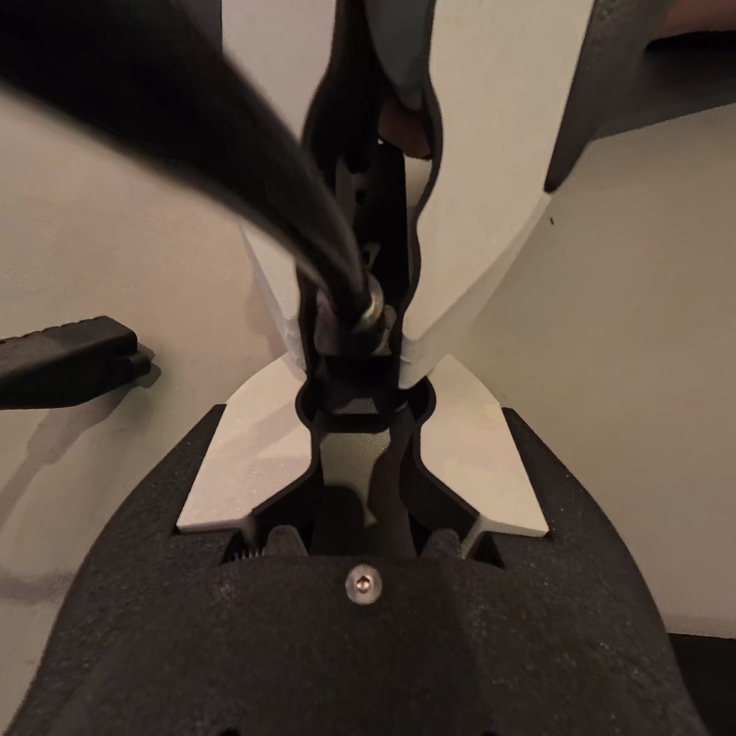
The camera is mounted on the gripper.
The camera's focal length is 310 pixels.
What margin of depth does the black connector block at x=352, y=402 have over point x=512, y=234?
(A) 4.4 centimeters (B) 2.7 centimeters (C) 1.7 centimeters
A
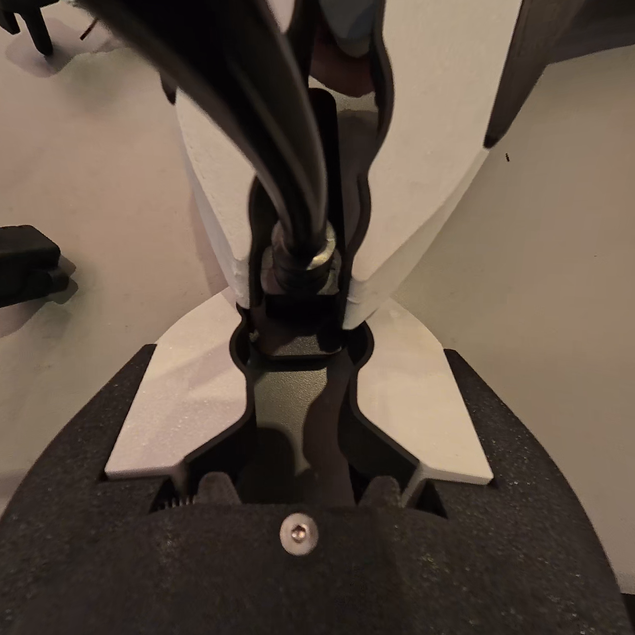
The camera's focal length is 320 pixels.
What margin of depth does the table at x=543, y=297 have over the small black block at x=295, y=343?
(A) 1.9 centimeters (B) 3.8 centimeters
B
